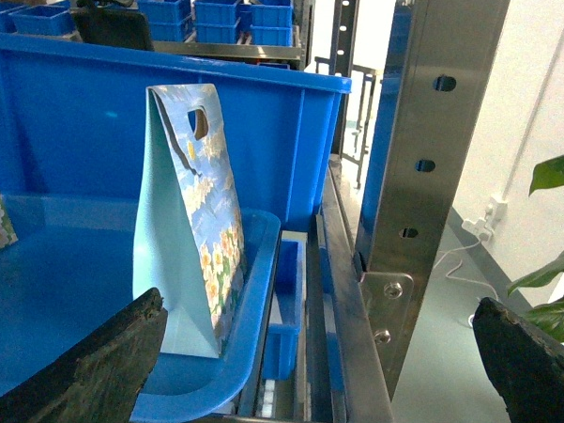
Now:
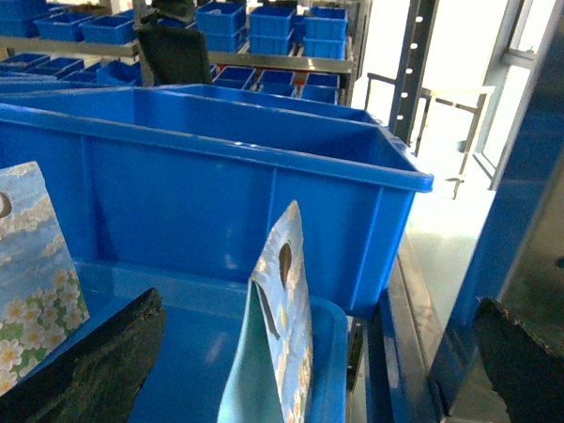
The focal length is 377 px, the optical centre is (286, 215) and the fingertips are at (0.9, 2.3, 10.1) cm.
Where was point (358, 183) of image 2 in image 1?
[280, 89]
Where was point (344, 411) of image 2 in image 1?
[271, 279]
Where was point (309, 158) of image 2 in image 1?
[232, 65]
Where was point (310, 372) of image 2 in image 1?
[239, 254]
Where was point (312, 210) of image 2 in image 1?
[241, 120]
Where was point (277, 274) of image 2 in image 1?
[183, 110]
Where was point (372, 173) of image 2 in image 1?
[292, 76]
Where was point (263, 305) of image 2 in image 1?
[161, 115]
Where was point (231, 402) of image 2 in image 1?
[146, 240]
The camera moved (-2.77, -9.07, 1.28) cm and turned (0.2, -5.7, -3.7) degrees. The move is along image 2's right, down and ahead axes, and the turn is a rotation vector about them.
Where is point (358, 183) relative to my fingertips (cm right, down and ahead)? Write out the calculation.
Match in image 1: (280, 89)
Lens distortion: small
With the camera's turn undone = (280, 89) rotated by (-0.2, 5.7, 3.7) degrees = (326, 91)
Parallax in y = 91 - 183 = -92 px
Pixels from centre = 91 - 215 = -124 px
Depth = (focal length * move down - pixels from centre * move ahead) / parallax = (377 * (-9.07) - (-124) * 1.28) / (-92) = (-3419.39 - (-158.72)) / (-92) = -3260.67 / (-92) = 35.4 cm
Right of the camera = (x - centre x) * depth / focal length = (358 - 286) * 35.4 / 377 = 6.8 cm
Down from the camera = (y - centre y) * depth / focal length = (183 - 215) * 35.4 / 377 = -3.0 cm
From the fingertips = (right, down, depth) - fingertips = (6.8, -3.0, 35.4) - (0.9, 2.3, 10.1) = (5.9, -5.3, 25.3) cm
Is that point where the fingertips would close? no
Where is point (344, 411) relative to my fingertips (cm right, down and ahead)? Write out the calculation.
Match in image 1: (271, 279)
Lens distortion: small
With the camera's turn undone = (271, 279) rotated by (-0.2, 5.7, 3.7) degrees = (304, 280)
Parallax in y = 280 - 411 = -131 px
Pixels from centre = 280 - 215 = 65 px
Depth = (focal length * move down - pixels from centre * move ahead) / parallax = (377 * (-9.07) - 65 * 1.28) / (-131) = (-3419.39 - 83.2) / (-131) = -3502.59 / (-131) = 26.7 cm
Right of the camera: about 4.2 cm
Down from the camera: about 14.0 cm
From the fingertips = (right, down, depth) - fingertips = (4.2, 14.0, 26.7) - (0.9, 2.3, 10.1) = (3.3, 11.7, 16.6) cm
Is that point where the fingertips would close? no
